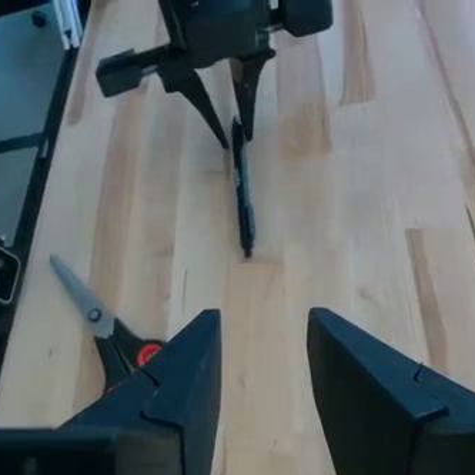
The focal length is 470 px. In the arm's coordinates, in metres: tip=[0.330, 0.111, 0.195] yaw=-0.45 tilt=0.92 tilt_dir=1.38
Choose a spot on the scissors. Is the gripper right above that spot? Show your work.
Scissors: pixel (126, 350)
Spot straight below the gripper: (356, 445)
Error right in the image ≈ -0.153 m
Error up in the image ≈ 0.069 m
Image right, in the arm's axes = (cos(yaw), sin(yaw)) = (cos(-0.45), sin(-0.45)) = (0.900, -0.435)
Image up, in the arm's axes = (-sin(yaw), cos(yaw)) = (0.435, 0.900)
Move = error right × image right + error up × image up = -0.153 × (0.900, -0.435) + 0.069 × (0.435, 0.900) = (-0.108, 0.129) m
Target = tip + move = (0.330, 0.111) + (-0.108, 0.129) = (0.222, 0.240) m
Distance to move = √((-0.108)² + 0.129²) = 0.168 m
Lined up (within 0.02 m)? 0.168 ≥ 0.02, so no
